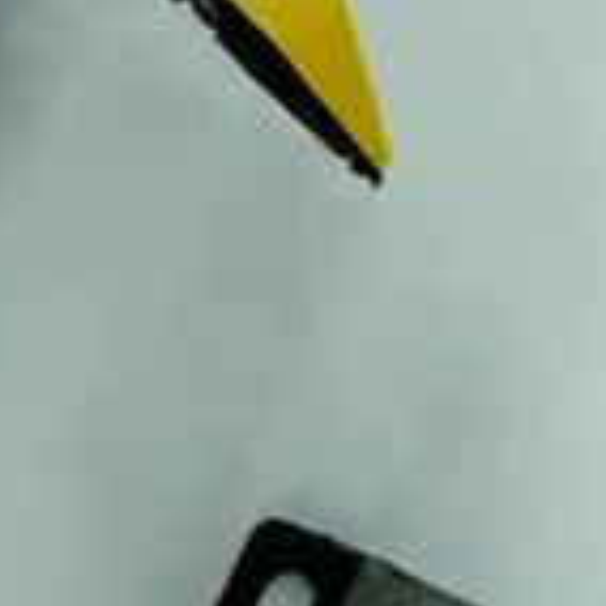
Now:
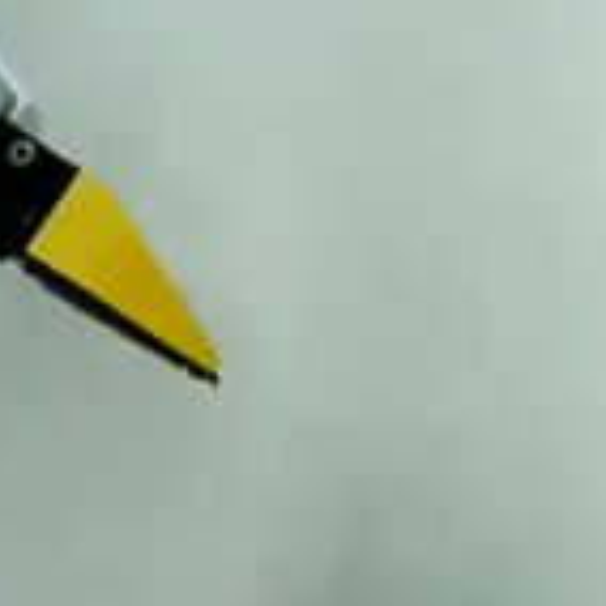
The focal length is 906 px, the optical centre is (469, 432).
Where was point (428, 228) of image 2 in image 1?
[582, 187]
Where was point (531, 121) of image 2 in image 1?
out of view
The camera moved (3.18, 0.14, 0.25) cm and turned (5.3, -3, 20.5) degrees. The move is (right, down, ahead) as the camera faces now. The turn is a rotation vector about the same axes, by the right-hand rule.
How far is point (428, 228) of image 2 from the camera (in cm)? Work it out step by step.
Match in image 1: (582, 187)
Lens distortion: too large to triangulate
Depth by eye ≈ 23.5 cm
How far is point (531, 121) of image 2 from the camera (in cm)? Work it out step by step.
Match in image 1: out of view, so can't triangulate
Depth by eye ≈ 24.3 cm
